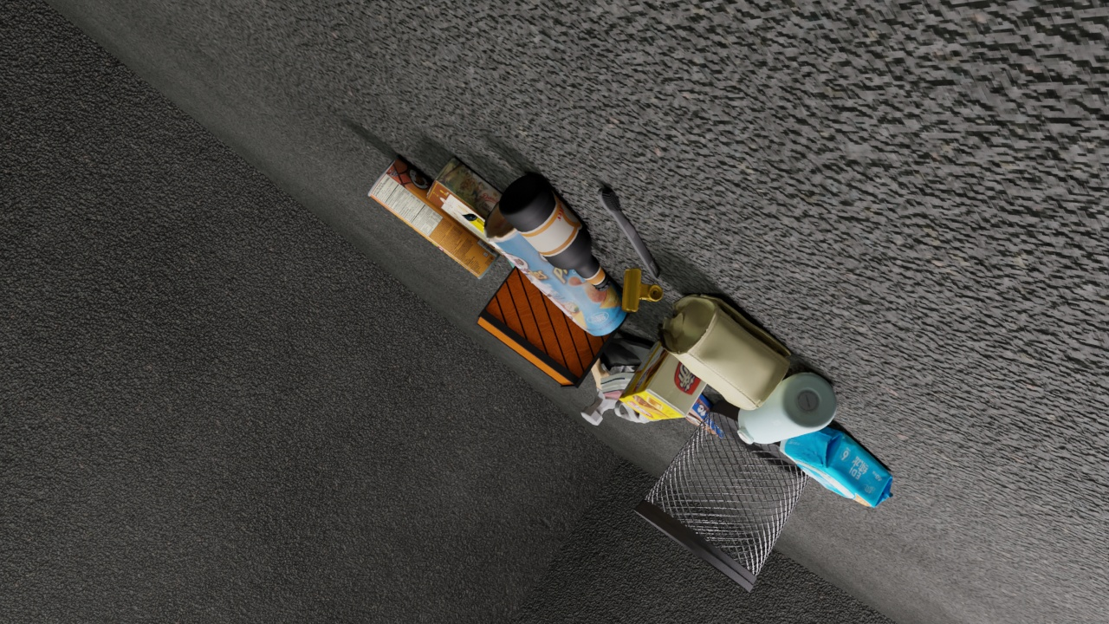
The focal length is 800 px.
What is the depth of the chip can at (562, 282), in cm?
102.9
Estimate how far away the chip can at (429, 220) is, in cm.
124.2
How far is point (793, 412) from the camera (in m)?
0.927
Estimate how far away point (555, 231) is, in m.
0.899
